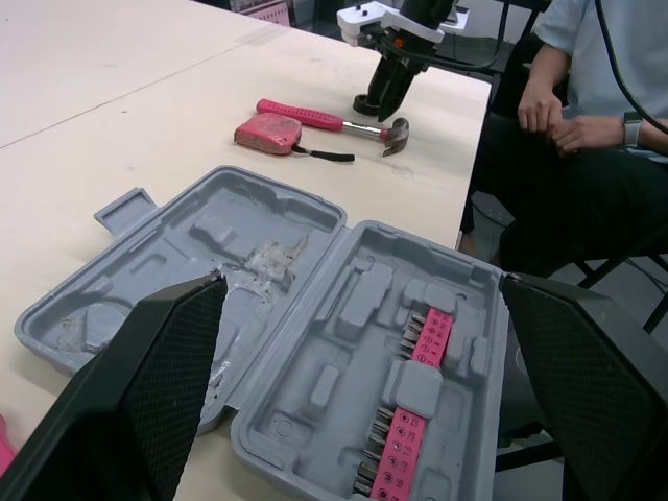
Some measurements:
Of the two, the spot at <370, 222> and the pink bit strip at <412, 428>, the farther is the spot at <370, 222>.
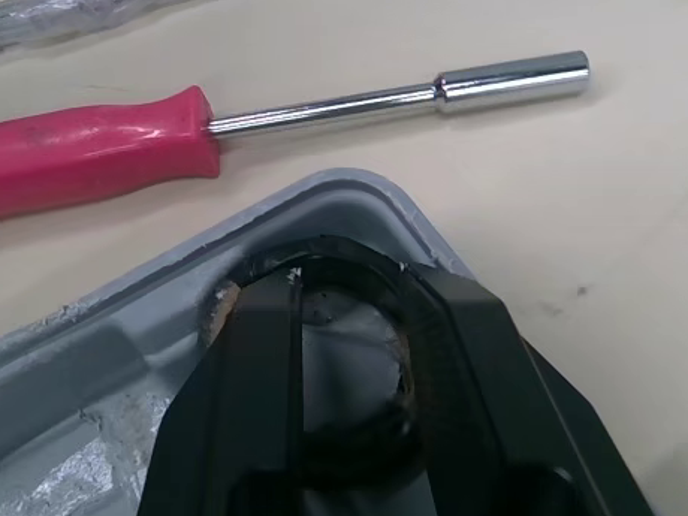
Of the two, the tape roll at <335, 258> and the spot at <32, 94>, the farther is the spot at <32, 94>.
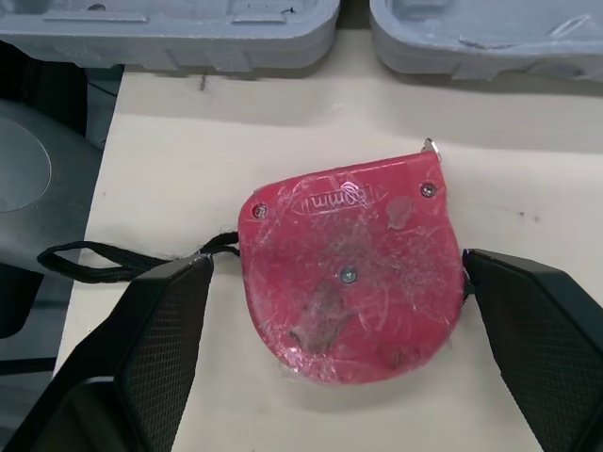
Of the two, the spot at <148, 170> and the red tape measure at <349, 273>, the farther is the spot at <148, 170>.
